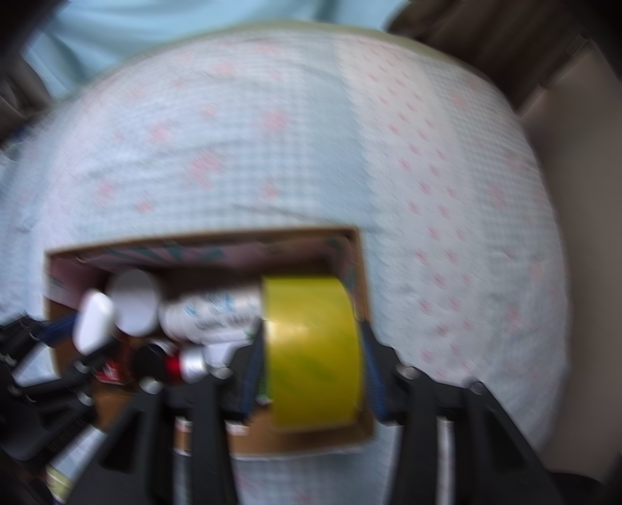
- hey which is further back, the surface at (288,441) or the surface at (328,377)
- the surface at (288,441)
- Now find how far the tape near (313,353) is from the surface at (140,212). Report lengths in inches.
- 10.9 in
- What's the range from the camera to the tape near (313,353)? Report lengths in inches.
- 3.3 in
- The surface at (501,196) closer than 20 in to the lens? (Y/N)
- Y
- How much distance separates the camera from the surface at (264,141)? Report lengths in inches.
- 10.1 in
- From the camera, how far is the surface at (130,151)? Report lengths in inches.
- 9.4 in
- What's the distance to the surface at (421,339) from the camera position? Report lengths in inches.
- 9.9 in
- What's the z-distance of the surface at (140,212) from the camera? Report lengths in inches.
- 9.2 in
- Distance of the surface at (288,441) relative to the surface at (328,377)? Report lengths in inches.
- 4.5 in
